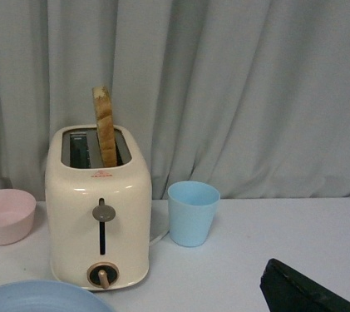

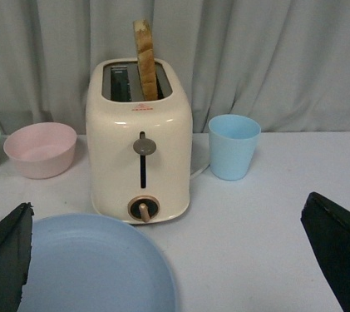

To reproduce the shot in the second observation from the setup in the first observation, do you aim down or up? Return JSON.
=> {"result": "down"}
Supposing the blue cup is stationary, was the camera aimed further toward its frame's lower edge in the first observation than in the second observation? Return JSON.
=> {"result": "no"}
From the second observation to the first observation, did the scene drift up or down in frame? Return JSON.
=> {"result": "down"}
